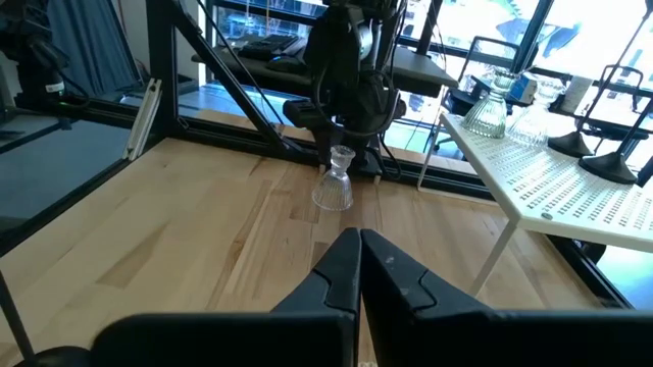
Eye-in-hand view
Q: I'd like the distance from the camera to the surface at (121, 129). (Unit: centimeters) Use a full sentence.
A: Relative to the camera, the surface at (121, 129) sits at a depth of 64.1 cm.
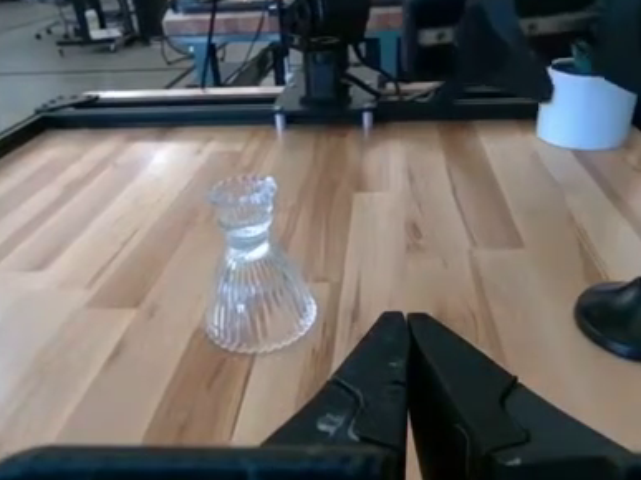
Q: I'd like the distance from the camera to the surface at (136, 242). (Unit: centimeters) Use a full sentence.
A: Relative to the camera, the surface at (136, 242) sits at a depth of 45.0 cm.
